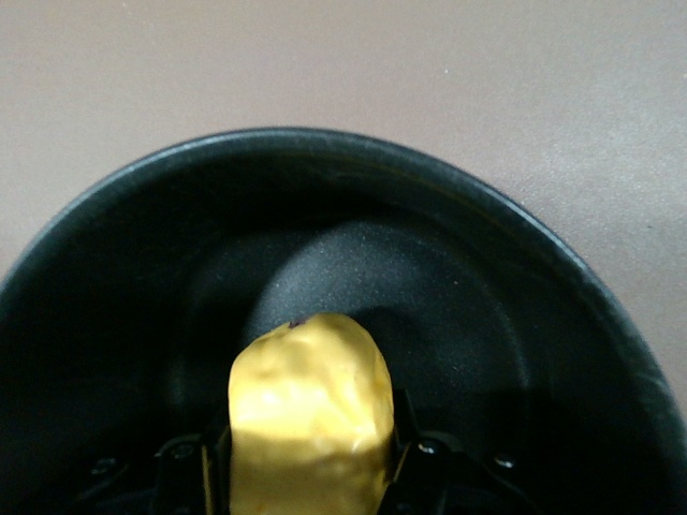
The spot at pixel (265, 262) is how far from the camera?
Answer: It's 6.8 inches away.
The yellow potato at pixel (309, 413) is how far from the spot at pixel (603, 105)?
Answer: Approximately 6.0 inches.
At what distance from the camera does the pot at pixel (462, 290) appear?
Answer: Estimated at 6.4 inches.
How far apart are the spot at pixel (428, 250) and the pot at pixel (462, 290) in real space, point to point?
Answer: It's about 0.8 inches.
